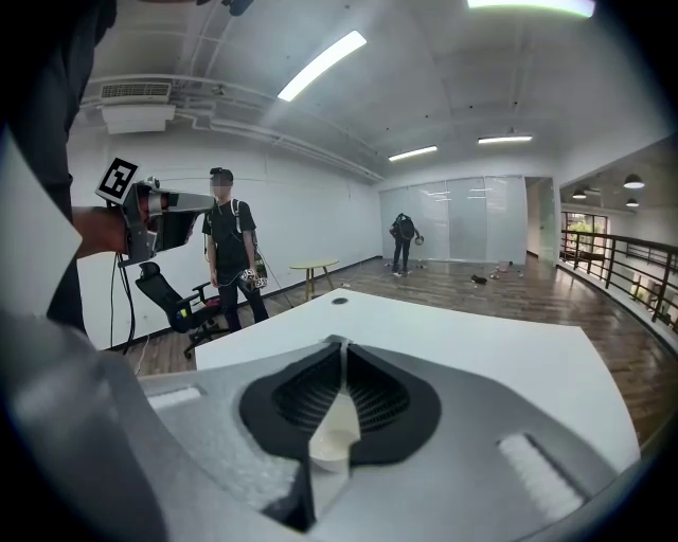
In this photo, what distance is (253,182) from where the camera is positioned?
2.24 metres

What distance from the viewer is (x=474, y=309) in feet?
5.22

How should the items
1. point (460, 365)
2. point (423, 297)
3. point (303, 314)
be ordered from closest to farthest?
1. point (460, 365)
2. point (303, 314)
3. point (423, 297)

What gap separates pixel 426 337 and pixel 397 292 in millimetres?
2168

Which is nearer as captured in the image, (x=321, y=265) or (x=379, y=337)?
(x=379, y=337)

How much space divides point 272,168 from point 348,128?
210.2 centimetres

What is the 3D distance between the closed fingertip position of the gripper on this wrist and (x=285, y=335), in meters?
0.34

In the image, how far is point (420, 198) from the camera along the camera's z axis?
4050 mm

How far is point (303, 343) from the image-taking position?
1.153 ft

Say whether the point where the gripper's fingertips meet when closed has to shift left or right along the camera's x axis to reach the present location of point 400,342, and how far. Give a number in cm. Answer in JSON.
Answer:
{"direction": "right", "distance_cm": 13.0}

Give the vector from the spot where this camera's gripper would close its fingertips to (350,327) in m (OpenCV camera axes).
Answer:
(0.021, 0.093, 0.299)

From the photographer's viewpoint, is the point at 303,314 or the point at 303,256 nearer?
the point at 303,314

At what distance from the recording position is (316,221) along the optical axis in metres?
3.32

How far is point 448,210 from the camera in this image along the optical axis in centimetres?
367.3

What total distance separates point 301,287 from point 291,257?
597mm

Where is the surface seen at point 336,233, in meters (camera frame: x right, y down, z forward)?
(-0.196, -0.909, 3.794)

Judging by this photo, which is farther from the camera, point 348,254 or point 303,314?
point 348,254

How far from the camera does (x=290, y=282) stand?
9.777 feet

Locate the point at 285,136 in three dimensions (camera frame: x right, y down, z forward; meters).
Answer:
(-0.904, -2.074, 1.963)

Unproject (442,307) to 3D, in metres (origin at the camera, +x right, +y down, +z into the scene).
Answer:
(1.201, 0.445, 1.789)

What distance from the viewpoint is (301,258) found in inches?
122.67

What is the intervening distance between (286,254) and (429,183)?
4.07m

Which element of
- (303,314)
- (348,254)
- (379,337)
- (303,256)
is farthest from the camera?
(348,254)

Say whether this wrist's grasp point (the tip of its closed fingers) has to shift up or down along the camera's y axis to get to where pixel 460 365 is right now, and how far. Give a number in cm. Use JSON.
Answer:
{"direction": "down", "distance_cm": 11.8}

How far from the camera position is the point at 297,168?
110.57 inches

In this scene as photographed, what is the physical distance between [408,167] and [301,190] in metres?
3.19

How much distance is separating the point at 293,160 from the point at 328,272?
8.291 ft
